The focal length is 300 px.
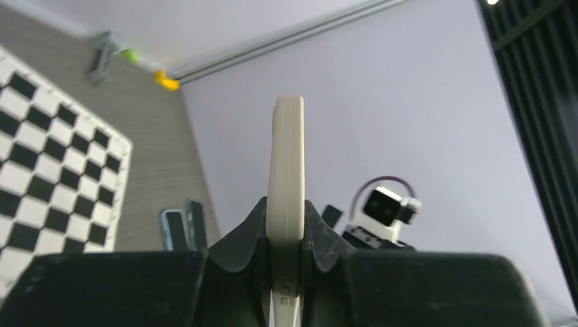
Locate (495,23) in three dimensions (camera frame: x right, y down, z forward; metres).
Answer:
(1.829, -1.252, 2.585)

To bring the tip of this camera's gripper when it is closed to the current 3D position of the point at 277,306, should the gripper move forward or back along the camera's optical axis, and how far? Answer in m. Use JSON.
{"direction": "back", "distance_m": 0.036}

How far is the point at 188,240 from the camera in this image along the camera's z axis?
2.479 feet

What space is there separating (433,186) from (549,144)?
233.1 cm

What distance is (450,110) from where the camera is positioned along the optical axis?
844 millimetres

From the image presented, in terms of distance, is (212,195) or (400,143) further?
(212,195)

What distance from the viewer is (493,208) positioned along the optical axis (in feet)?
2.73

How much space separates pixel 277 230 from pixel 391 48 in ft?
2.97

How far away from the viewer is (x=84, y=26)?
60.6cm

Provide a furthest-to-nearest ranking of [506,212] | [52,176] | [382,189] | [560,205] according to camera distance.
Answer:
[560,205], [506,212], [52,176], [382,189]

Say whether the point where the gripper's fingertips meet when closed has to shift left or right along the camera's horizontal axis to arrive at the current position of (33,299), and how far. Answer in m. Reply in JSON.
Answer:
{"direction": "left", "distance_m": 0.024}

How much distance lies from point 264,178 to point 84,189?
1.712 feet

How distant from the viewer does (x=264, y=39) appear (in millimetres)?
901

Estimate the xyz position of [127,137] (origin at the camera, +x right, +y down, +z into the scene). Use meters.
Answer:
(-0.361, -0.059, 0.656)

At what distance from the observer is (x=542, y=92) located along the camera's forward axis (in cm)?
229.3

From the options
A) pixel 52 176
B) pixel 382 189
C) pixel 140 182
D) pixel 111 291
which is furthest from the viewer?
pixel 140 182

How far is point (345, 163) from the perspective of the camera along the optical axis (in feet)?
2.97

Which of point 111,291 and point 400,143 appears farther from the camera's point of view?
point 400,143

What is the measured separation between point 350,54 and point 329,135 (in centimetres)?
25.3

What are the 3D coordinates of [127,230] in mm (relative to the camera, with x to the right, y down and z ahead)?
(-320, 131, 581)

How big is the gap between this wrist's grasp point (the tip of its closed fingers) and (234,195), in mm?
841

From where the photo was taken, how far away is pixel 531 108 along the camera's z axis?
2.47 m

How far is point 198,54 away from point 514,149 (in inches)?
37.41

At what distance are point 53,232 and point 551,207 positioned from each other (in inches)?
137.59

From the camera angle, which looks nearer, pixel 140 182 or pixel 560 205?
pixel 140 182

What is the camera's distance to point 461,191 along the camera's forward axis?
0.84m

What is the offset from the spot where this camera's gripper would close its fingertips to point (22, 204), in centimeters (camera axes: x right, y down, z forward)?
(-37.1, 3.8, 26.0)
